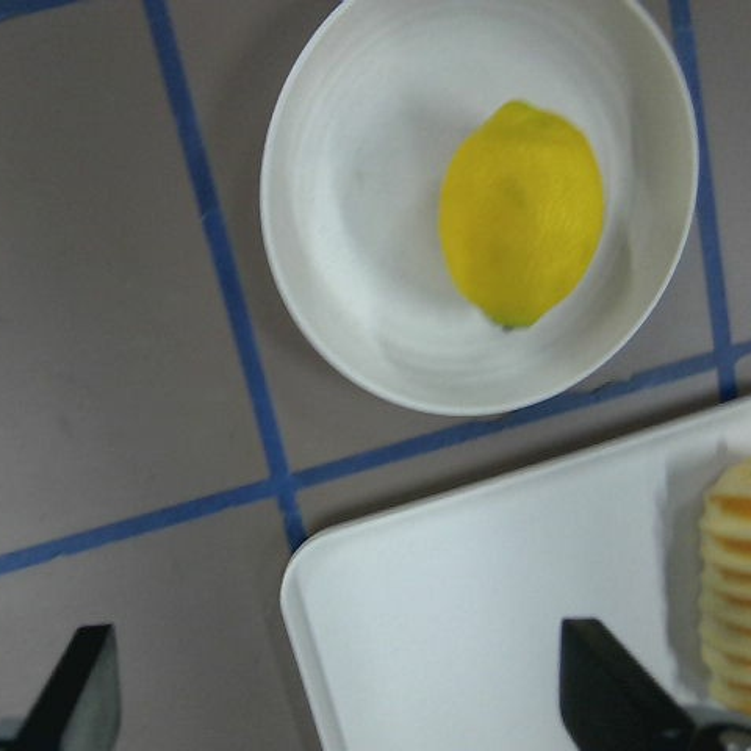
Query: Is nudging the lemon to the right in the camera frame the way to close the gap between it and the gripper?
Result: no
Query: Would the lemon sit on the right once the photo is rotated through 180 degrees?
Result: no
